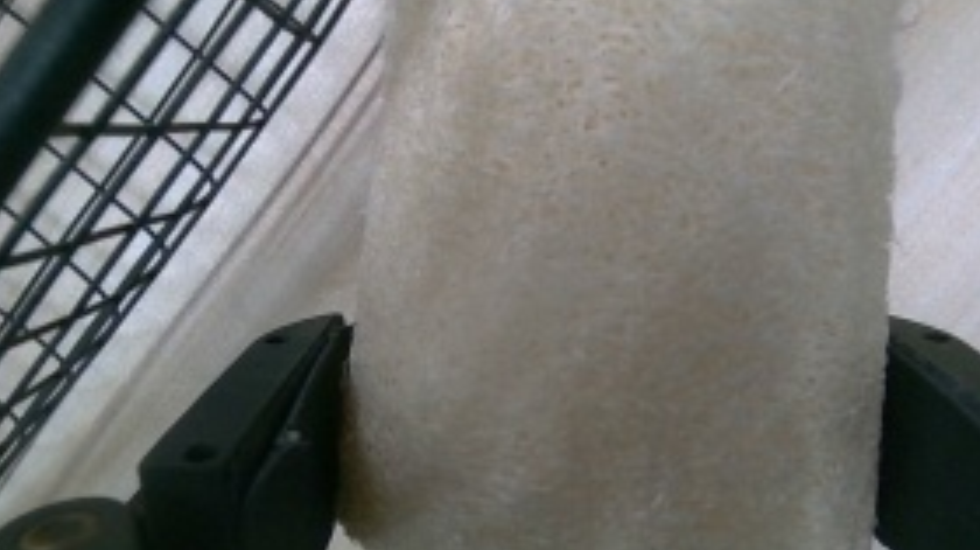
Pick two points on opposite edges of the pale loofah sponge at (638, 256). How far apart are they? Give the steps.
Real size ≈ 5.4 cm
Endpoints: (363, 240), (887, 271)
Size in the image = √((887 − 363)² + (271 − 240)²) = 525 px
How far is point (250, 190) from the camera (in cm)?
12.1
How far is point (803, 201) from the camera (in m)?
0.070
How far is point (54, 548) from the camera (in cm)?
6.3
